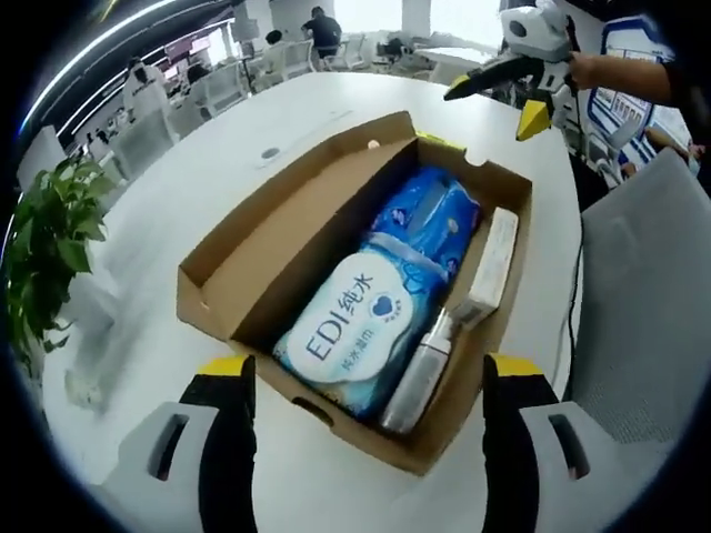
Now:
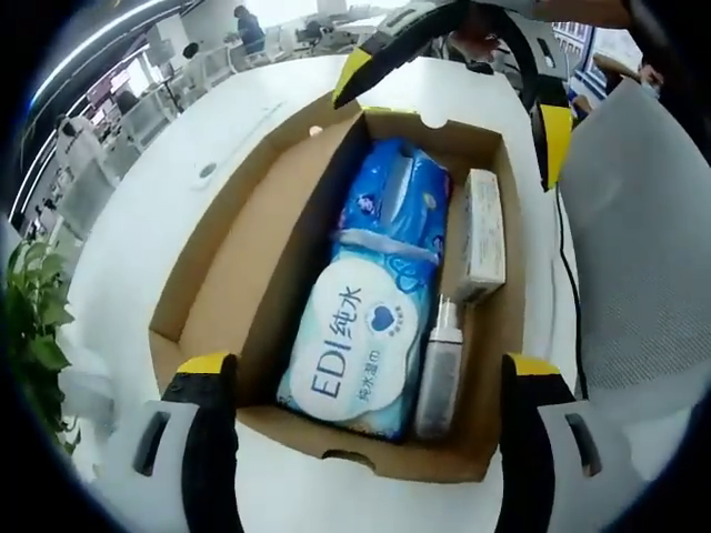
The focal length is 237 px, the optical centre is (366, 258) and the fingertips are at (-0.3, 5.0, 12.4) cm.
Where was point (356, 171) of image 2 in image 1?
[397, 187]
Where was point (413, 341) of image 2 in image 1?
[403, 332]
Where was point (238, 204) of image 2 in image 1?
[289, 190]
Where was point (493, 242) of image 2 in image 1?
[498, 272]
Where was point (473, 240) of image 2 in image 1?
[480, 265]
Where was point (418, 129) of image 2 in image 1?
[460, 163]
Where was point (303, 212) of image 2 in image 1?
[344, 207]
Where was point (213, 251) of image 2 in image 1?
[255, 223]
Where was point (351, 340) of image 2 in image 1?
[352, 316]
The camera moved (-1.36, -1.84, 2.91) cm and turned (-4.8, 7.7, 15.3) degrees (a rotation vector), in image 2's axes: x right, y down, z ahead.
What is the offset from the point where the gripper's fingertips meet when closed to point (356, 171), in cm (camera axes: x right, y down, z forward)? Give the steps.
In image 1: (397, 187)
Lens distortion: too large to triangulate
Depth ≈ 22.7 cm
Right of the camera ≈ -1.0 cm
Down from the camera ≈ -8.7 cm
From the fingertips = (right, down, depth) − fingertips = (-1.0, -8.7, 22.7) − (-0.3, 5.0, 12.4) = (-0.7, -13.7, 10.3) cm
Between the fingers? no
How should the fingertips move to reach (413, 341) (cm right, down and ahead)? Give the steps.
In image 1: (403, 332)
Lens distortion: small
Corrected for the turn = (403, 332) rotated by (4.8, -7.7, -15.3) degrees = (386, 302)
Disparity in y = 302 − 341 = -39 px
Pixels from centre = 302 − 258 = 44 px
Depth = (focal length × move down − pixels from centre × move ahead) ÷ disparity = (237 × (-1.84) − 44 × 2.91) ÷ (-39) = (-436.08 − 128.04) ÷ (-39) = -564.12 ÷ (-39) = 14.5 cm
Right of the camera ≈ 3.1 cm
Down from the camera ≈ 5.4 cm
From the fingertips = (right, down, depth) − fingertips = (3.1, 5.4, 14.5) − (-0.3, 5.0, 12.4) = (3.4, 0.4, 2.1) cm
Between the fingers? no
